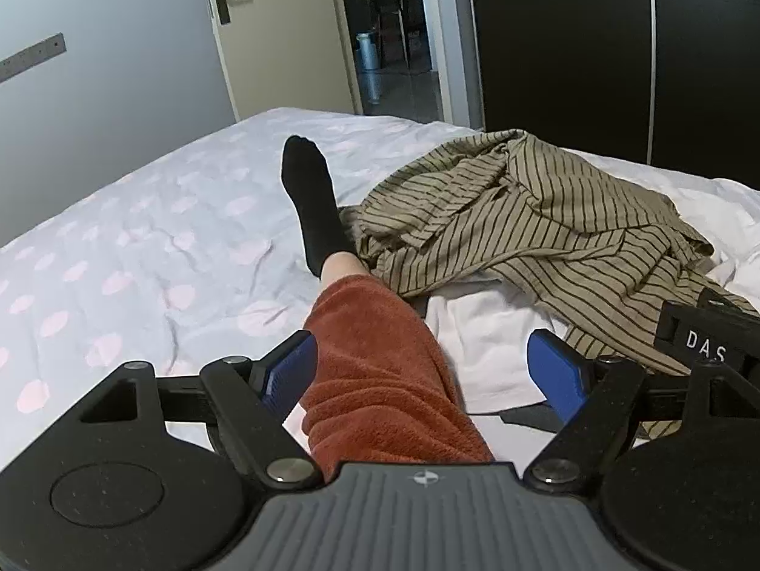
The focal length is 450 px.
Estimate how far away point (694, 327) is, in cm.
15.1
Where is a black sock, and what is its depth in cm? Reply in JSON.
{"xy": [306, 179], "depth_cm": 62.2}
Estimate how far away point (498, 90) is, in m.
1.967
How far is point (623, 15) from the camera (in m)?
1.413
